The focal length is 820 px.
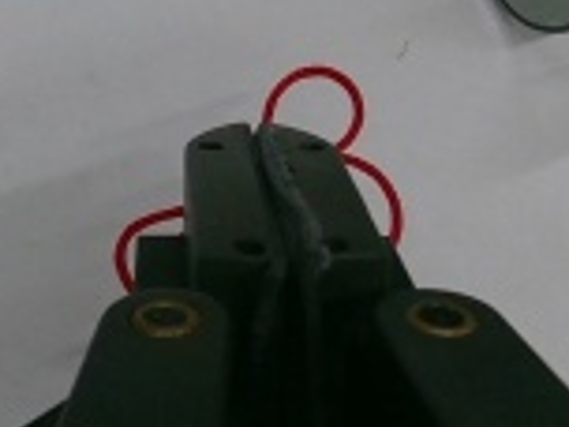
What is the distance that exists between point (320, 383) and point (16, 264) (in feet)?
0.217

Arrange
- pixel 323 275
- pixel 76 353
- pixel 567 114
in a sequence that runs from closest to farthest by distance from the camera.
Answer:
pixel 323 275
pixel 76 353
pixel 567 114

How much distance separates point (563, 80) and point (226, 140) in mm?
90

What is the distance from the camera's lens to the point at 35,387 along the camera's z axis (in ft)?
0.410

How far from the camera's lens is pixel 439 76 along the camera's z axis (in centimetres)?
16.7

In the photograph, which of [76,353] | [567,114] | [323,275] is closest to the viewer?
[323,275]

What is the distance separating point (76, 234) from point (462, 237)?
7.1 cm

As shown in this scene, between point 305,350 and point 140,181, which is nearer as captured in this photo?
point 305,350

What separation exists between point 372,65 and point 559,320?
60 mm

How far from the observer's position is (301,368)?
8.7 cm

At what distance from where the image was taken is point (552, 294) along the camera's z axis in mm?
158

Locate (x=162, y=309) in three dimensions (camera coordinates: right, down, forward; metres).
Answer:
(-0.012, 0.009, 0.077)

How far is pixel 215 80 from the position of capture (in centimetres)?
15.2

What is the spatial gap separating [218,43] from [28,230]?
0.170ft

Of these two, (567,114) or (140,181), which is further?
(567,114)

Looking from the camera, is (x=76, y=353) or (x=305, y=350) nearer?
(x=305, y=350)

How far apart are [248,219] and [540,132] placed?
0.096 metres

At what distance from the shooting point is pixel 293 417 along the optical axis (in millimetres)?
88

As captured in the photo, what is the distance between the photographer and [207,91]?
0.151 meters

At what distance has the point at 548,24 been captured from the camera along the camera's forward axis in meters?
0.168

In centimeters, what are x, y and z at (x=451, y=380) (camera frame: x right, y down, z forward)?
(1.3, 1.4, 6.9)

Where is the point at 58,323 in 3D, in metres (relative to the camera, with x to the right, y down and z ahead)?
(-0.037, 0.018, 0.129)

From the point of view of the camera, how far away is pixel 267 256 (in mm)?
87
